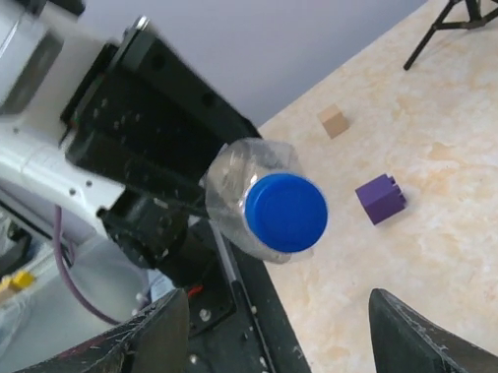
(1) The purple cube at (381, 197) never gets reached by a sideways scan starting at the image centre if the scan goes which way, left or right?
Solution: left
(2) If the purple cube at (381, 197) were in the middle of the frame, which direction, right or left, would the camera turn to put the blue cap at (285, 209) there instead?
Solution: left
(3) Suppose the blue cap at (285, 209) and the purple cube at (381, 197) were shifted, keeping their distances from the camera, so it looked straight through both. Which would be at the back, the blue cap at (285, 209) or the purple cube at (381, 197)?
Solution: the purple cube
